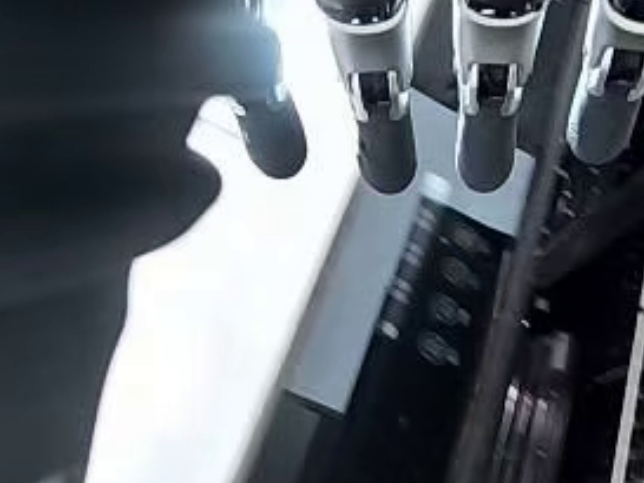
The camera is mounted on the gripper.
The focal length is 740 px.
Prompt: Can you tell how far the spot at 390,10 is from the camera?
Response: 13.3 centimeters

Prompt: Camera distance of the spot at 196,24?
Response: 6.3 centimeters

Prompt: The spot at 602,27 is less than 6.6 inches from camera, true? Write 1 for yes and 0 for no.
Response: 1

